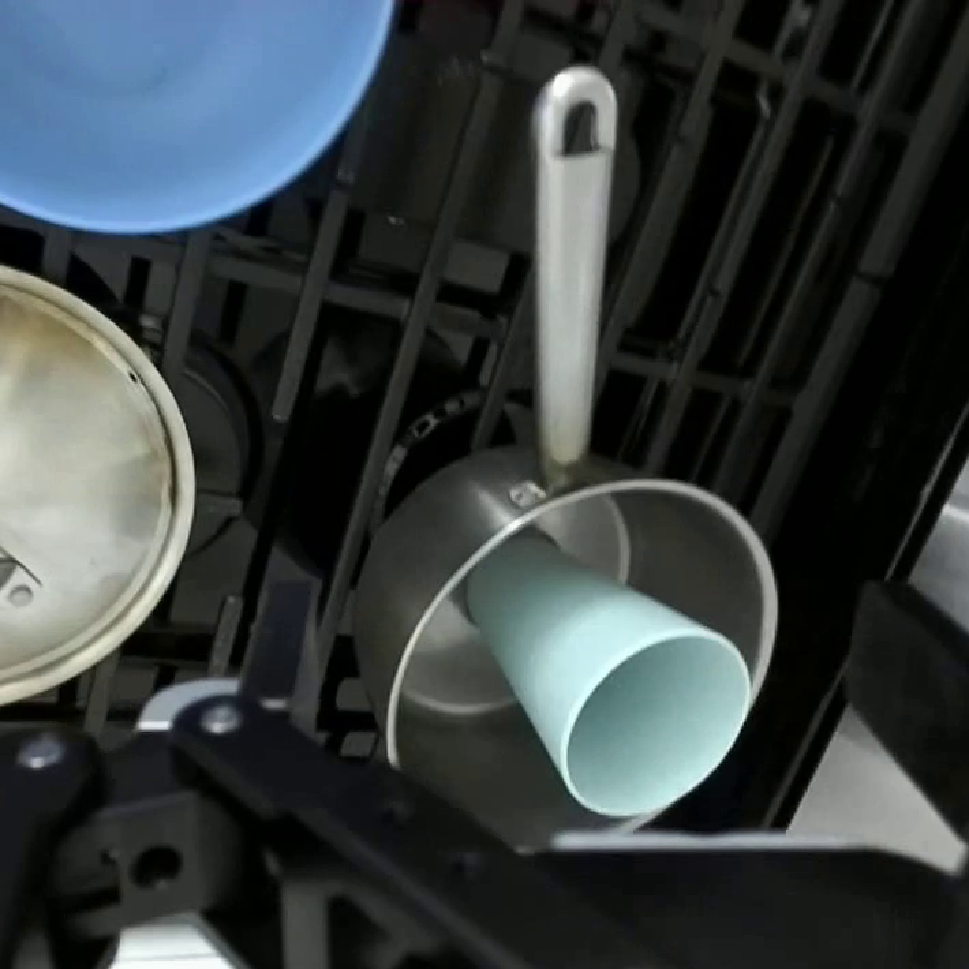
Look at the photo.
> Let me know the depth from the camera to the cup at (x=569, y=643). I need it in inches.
16.0
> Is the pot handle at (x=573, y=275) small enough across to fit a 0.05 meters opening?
Yes.
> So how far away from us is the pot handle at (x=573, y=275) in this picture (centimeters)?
34.4
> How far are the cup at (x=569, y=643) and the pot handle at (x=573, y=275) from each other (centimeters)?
15.0
